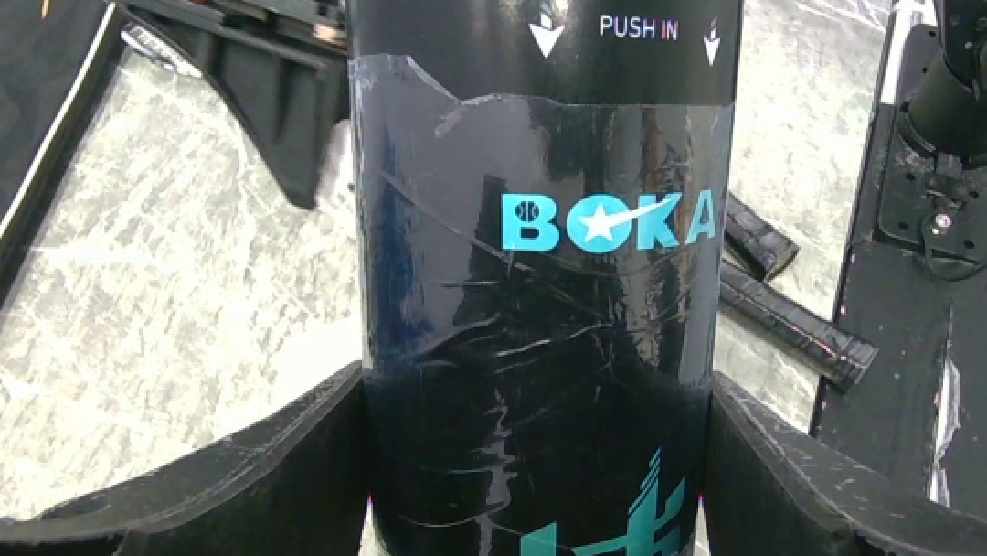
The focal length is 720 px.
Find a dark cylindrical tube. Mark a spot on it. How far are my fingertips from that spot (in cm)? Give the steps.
Where the fingertips would meet: pixel (543, 384), depth ~ 14.9 cm
Dark cylindrical tube: pixel (547, 30), depth ~ 9.1 cm
Forward = object depth - fingertip depth = 9.1 - 14.9 = -5.8 cm
Right of the fingertips ~ 0.3 cm
Down from the fingertips ~ -5.2 cm
Straight-line distance = sqrt(forward**2 + right**2 + down**2) = sqrt((-5.8)**2 + 0.3**2 + (-5.2)**2) = 7.8 cm
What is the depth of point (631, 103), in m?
0.096
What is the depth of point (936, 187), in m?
0.445
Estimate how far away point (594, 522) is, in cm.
11.0
